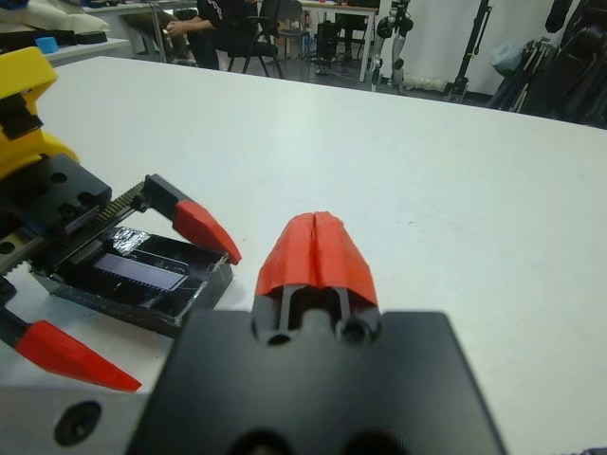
**Question:** Is the camera closer to the spot at pixel x=95, y=336 than to the spot at pixel x=459, y=197?
**Answer:** yes

**Question:** Between the spot at pixel x=189, y=29 and the spot at pixel x=193, y=263, which is at greater depth?
**Answer:** the spot at pixel x=189, y=29

**Question:** Range to the spot at pixel x=590, y=93, in metres? Round it.
**Answer:** 1.98m

